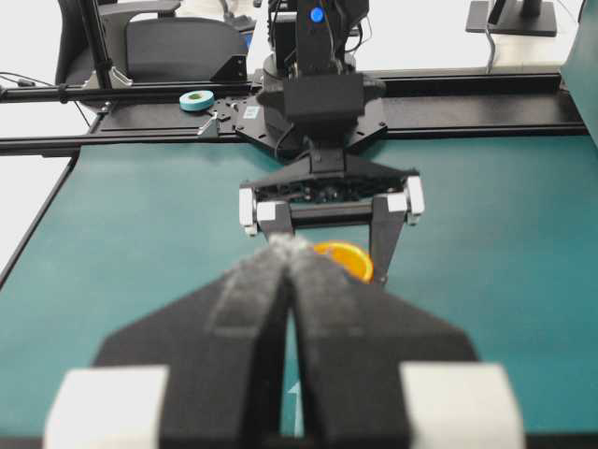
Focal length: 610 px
### Depth of pixel (102,195) from the viewer? Answer in a sentence.
It's about 549 mm away.

### More than 950 mm between the camera and pixel (501,315)? Write 1 for yes and 0 for no.
0

### Pixel (501,315) from pixel (102,195), distance? Tell me briefly.
Close to 354 mm.

### How far into the scene is pixel (82,319), counting from the camera? Answer in a sentence.
It's 427 mm away.

### Let me know the depth of pixel (584,148). Tell me briefly.
595 mm from the camera.

### I'd like the distance from the camera to pixel (195,246). Tell me briefly.
Roughly 487 mm.

### What's the depth to pixel (528,46)? Tell me briefly.
892 mm, roughly.

### What's the distance from my viewpoint to pixel (540,297)? Answer in a sentence.
I'd estimate 429 mm.

